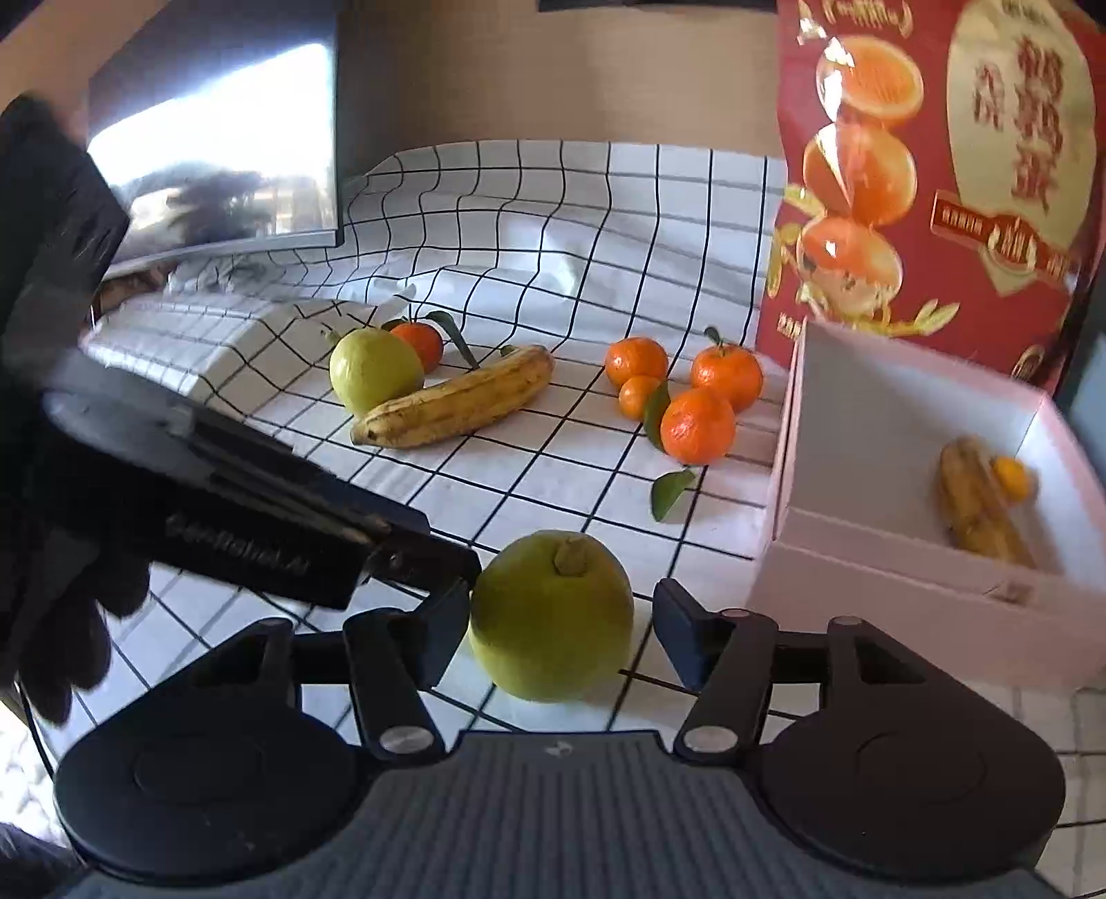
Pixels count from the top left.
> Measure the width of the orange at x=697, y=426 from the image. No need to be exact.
0.04 meters
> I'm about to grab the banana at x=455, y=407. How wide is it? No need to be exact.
0.03 meters
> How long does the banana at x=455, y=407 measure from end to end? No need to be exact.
0.13 meters
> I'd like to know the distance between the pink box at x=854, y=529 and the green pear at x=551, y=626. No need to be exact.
0.11 meters
